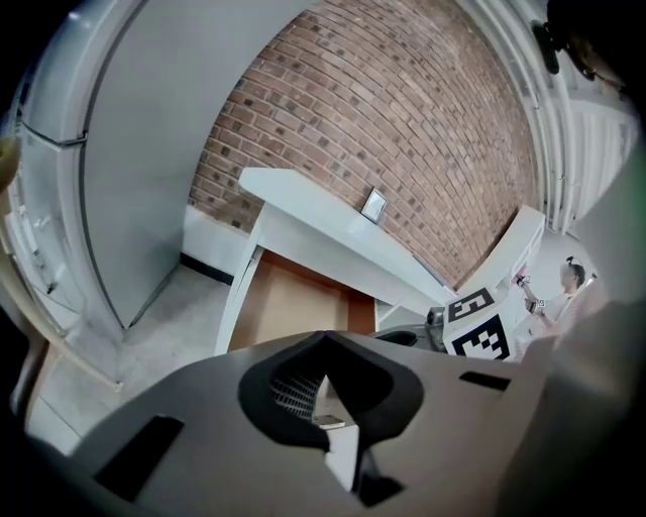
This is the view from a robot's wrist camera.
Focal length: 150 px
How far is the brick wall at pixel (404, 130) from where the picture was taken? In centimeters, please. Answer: That's 54.5 cm.
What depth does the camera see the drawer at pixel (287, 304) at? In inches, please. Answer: Its depth is about 13.2 in.
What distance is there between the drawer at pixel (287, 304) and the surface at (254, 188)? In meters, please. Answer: Around 0.277 m, point to point.
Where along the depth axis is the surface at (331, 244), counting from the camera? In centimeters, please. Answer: 21.4 cm from the camera.
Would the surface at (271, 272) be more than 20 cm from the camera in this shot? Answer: yes
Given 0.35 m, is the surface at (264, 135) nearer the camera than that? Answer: no
